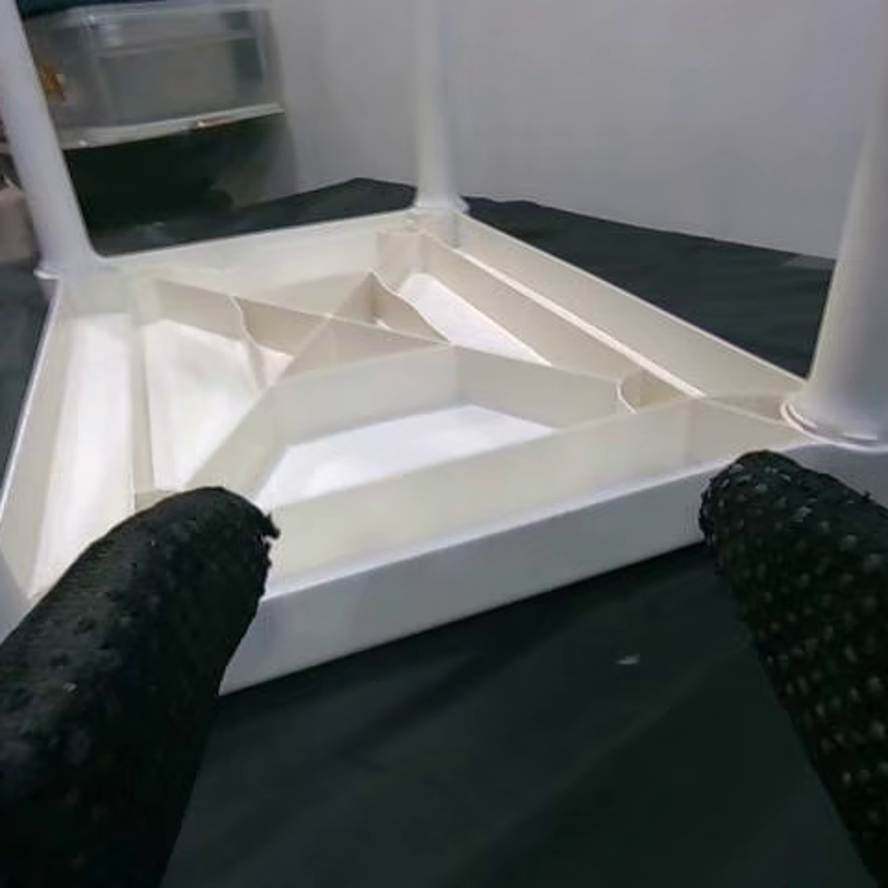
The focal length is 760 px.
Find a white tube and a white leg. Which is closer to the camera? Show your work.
White tube: pixel (874, 259), depth: about 26.6 cm
White leg: pixel (65, 245), depth: about 56.8 cm
Compare the depths: 26.6 < 56.8
Closer: white tube
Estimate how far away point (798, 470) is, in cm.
9.1
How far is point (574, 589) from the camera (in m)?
0.260
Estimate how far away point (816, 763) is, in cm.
7.7
